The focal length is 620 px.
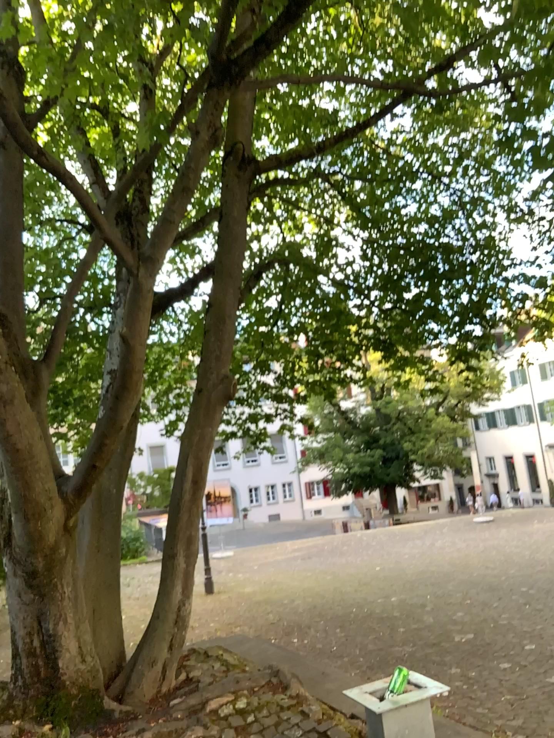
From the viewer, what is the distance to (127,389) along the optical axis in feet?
11.2

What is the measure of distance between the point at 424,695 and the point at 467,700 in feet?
5.48

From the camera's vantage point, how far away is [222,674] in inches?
164

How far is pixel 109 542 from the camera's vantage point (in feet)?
14.7

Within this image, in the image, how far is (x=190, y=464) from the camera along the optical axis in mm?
4426

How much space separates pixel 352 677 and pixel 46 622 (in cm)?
215

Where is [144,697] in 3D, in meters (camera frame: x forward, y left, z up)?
(3.88, 0.83, -2.12)

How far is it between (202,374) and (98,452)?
3.25 feet

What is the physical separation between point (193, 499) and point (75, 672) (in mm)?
1300

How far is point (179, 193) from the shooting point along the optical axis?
307 cm

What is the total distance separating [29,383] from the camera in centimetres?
323

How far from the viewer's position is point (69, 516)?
3.72m

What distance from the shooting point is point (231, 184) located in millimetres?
4535

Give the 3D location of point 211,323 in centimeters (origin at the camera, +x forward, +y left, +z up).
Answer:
(441, 46, 27)

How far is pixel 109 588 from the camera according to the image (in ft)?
14.7

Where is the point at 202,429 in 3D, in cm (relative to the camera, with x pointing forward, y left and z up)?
(438, 52, -49)
